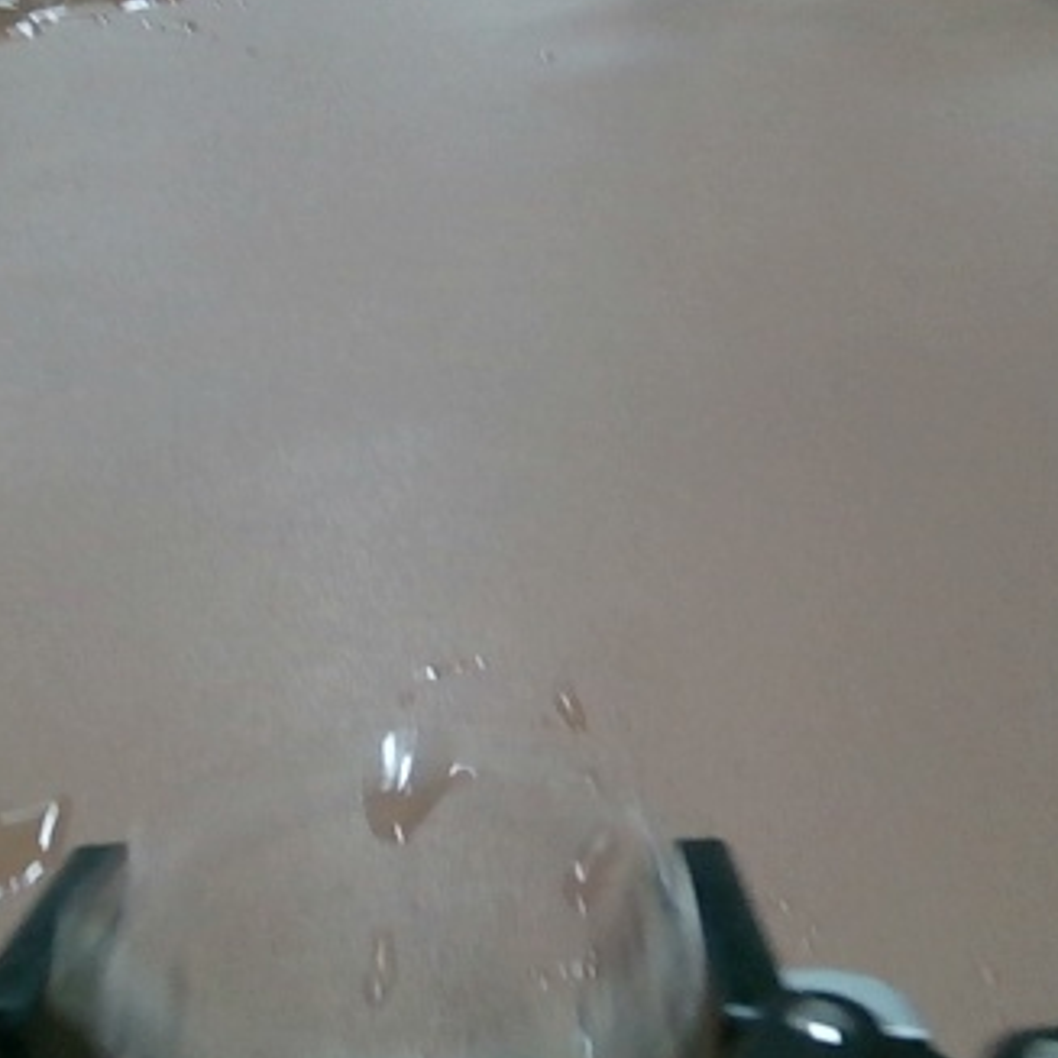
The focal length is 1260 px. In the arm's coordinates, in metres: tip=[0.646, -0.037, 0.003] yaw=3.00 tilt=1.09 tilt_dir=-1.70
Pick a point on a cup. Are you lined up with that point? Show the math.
Cup: pixel (386, 956)
Where the gripper would land if lowered straight down: (413, 953)
Error right in the picture ≈ -0.004 m
Error up in the picture ≈ -0.001 m
Picture right, in the arm's axes = (cos(yaw), sin(yaw)) = (cos(3.00), sin(3.00)) = (-0.990, 0.141)
Picture up, in the arm's axes = (-sin(yaw), cos(yaw)) = (-0.141, -0.990)
Move = error right × picture right + error up × picture up = -0.004 × (-0.990, 0.141) + (-0.001) × (-0.141, -0.990) = (0.004, 0.000) m
Target = tip + move = (0.646, -0.037) + (0.004, 0.000) = (0.650, -0.037) m
Distance to move = √(0.004² + 0.000²) = 0.004 m
Lined up (within 0.02 m)? 0.004 < 0.02, so yes
